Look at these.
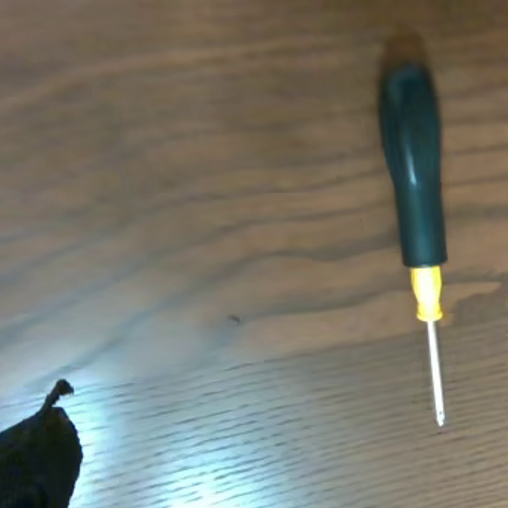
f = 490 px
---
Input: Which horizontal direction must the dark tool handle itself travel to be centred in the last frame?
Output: left
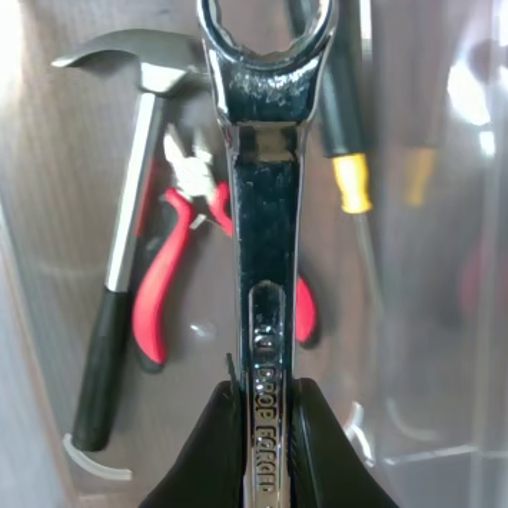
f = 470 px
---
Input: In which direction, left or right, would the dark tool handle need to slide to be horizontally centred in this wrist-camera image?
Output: right
